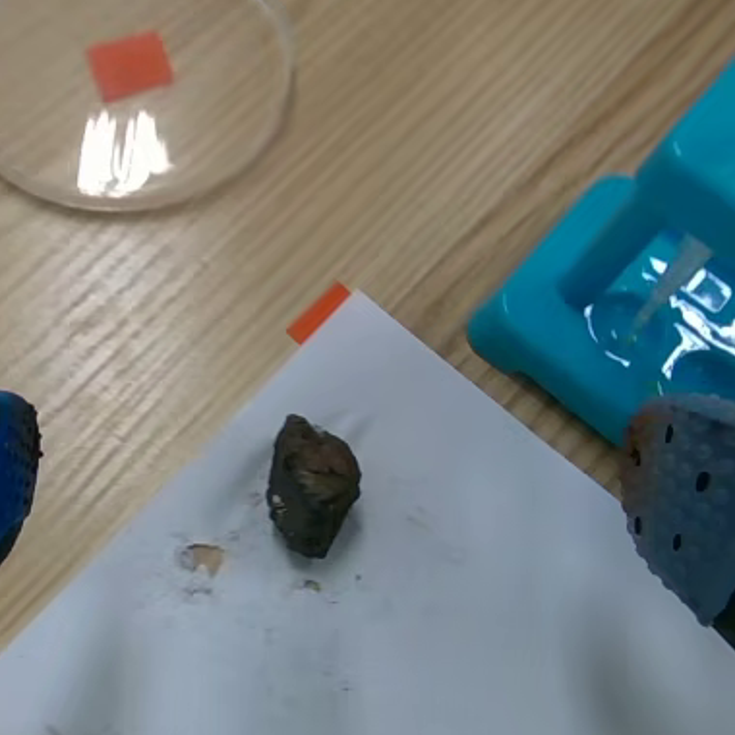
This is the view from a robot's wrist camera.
**What gripper opening do I need for the small dark rock at [314, 486]? Reply in plain English.**
Somewhere near 18mm.

**Looking at this photo, what's the depth of the white paper sheet at [451, 722]? Reply in plain English.**
I'd estimate 154mm.

